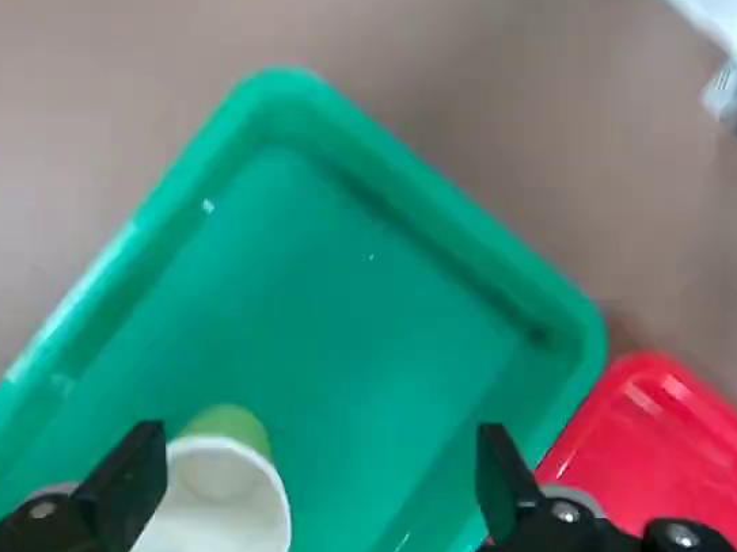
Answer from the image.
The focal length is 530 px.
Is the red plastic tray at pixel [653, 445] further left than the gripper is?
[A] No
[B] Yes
A
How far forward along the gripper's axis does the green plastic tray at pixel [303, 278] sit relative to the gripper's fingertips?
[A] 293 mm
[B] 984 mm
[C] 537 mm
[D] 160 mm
D
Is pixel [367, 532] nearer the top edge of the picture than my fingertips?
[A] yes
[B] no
B
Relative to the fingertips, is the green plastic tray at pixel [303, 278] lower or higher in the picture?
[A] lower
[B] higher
B
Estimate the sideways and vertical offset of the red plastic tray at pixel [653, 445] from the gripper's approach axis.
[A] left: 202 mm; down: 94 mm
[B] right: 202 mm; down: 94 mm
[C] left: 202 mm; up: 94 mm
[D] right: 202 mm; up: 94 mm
B
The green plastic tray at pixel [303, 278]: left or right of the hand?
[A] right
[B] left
B
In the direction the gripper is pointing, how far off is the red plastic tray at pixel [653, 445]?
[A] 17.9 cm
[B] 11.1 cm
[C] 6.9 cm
A
